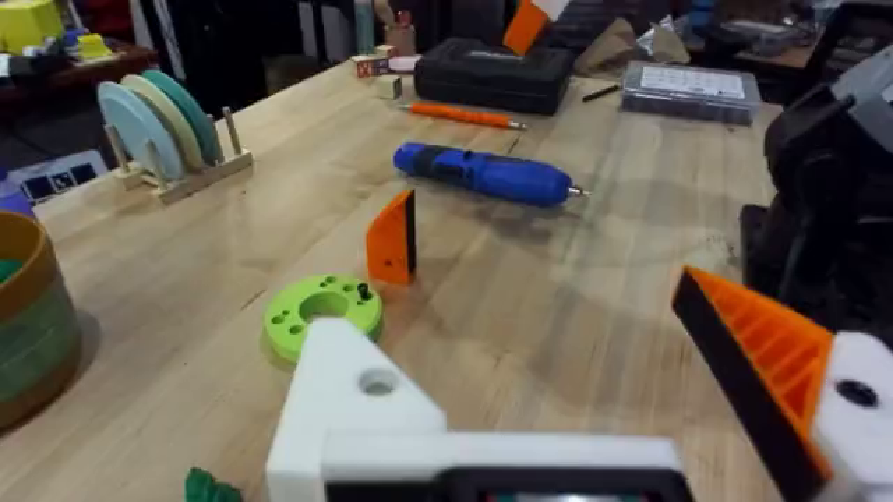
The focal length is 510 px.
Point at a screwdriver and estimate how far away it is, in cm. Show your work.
Position in the image: (519, 180)
Endpoints: (395, 153), (589, 194)
Size in the image = √((589 - 395)² + (194 - 153)²) = 198 px
Real size ≈ 22.8 cm
Distance = focal length · real size / size in the image = 510 · 22.8 / 198 = 58.7 cm
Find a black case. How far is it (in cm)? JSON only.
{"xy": [472, 71], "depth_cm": 77.6}
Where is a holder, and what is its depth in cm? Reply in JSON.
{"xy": [134, 175], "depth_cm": 58.3}
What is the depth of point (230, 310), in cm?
42.0
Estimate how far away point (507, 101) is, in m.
0.779
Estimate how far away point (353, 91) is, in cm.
86.7
